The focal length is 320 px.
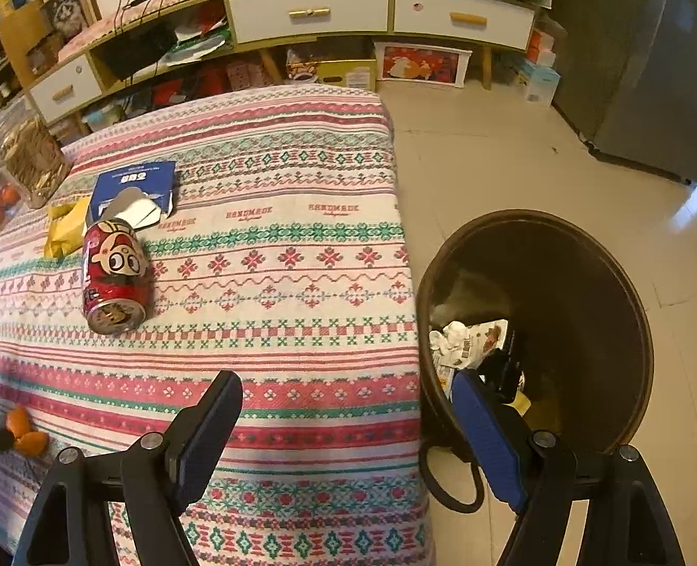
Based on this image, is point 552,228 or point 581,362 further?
point 581,362

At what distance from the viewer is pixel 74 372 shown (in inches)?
7.32

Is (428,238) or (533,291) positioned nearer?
(533,291)

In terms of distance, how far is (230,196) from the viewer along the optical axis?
0.263m

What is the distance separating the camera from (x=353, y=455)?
16.9cm

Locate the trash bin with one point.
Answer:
[636,319]

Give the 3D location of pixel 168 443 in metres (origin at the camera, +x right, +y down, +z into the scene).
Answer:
(-0.047, 0.042, 0.067)

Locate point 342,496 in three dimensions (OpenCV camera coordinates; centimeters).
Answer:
(-0.3, 12.2, 15.6)

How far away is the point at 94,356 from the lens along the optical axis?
0.194 m

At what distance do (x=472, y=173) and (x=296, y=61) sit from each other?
2.059 ft

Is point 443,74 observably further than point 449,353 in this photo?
Yes

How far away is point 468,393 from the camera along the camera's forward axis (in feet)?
0.319

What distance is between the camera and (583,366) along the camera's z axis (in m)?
0.310

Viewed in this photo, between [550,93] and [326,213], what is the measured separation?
1.189 m

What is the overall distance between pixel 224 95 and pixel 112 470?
448 mm

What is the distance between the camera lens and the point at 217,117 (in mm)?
332

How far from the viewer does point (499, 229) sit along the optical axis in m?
0.290

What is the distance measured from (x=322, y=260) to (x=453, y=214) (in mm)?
508
